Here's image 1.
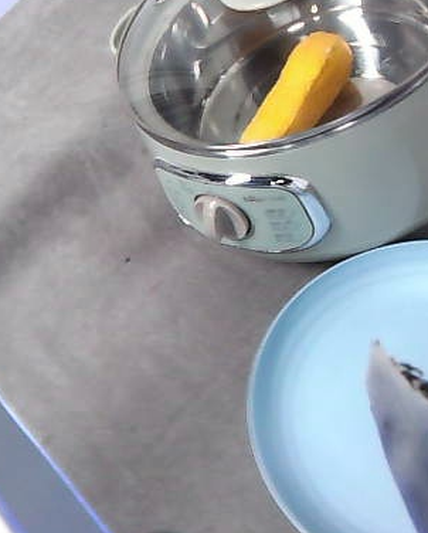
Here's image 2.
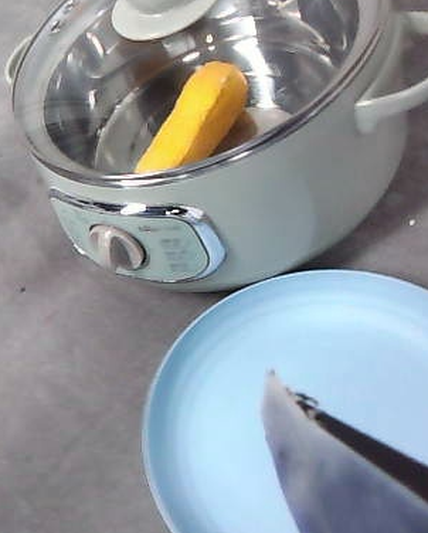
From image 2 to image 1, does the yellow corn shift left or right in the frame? Right.
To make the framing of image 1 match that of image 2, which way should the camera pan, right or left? Right.
